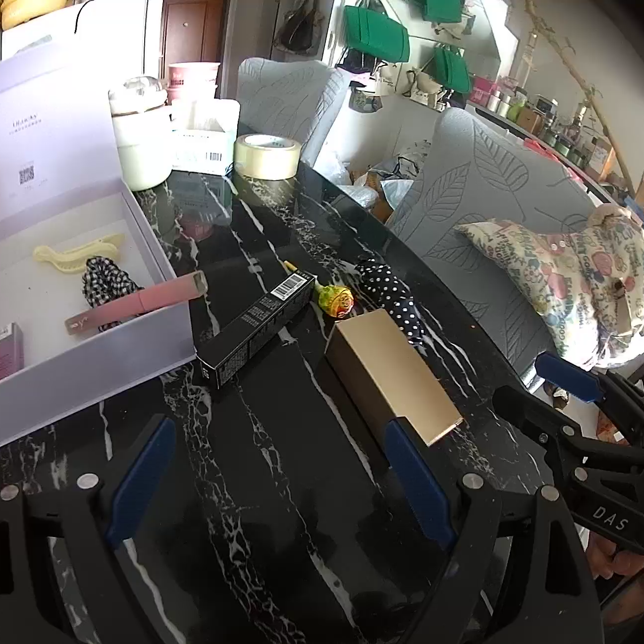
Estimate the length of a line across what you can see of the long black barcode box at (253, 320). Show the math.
Actual span ≈ 2.7 cm
Opposite edges: (245, 310), (269, 339)
Span in the image = √((269 − 245)² + (339 − 310)²) = 38 px
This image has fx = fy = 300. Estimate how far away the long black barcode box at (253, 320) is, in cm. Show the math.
Distance from the camera = focal length × actual span / span in the image = 300 × 2.7 / 38 = 21.3 cm
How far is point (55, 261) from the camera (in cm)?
23.7
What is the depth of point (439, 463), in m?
0.077
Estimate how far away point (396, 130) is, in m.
1.779
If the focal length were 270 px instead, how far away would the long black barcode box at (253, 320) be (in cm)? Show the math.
Distance from the camera = focal length × actual span / span in the image = 270 × 2.7 / 38 = 19.2 cm
